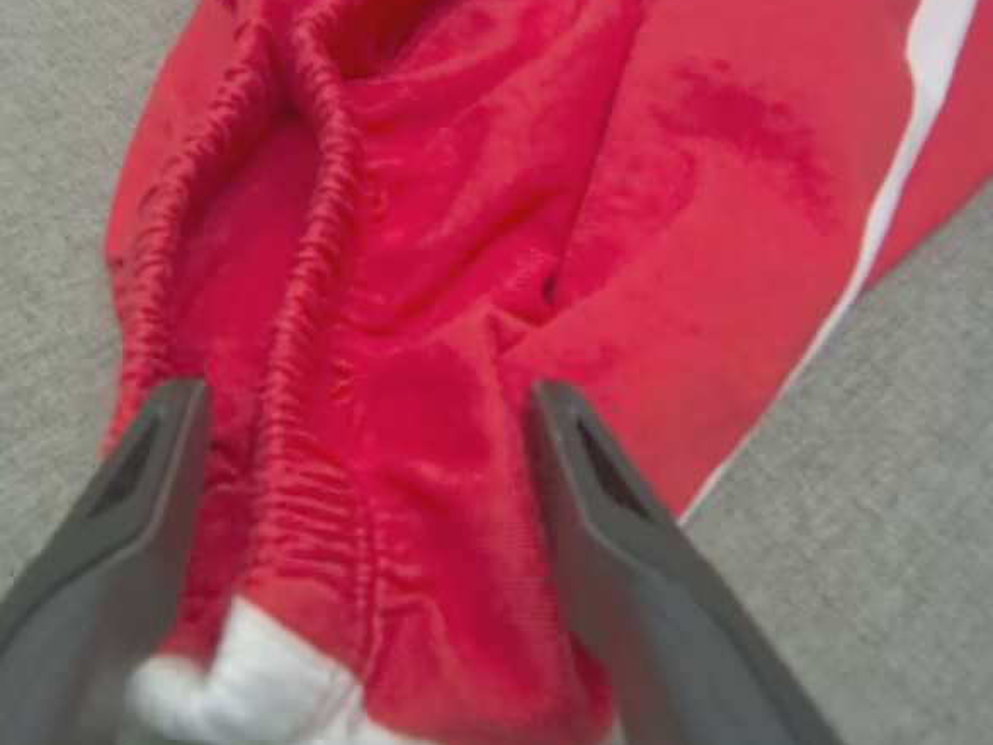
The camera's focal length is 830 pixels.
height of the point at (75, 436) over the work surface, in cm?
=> 0.0 cm
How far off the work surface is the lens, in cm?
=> 10.8 cm
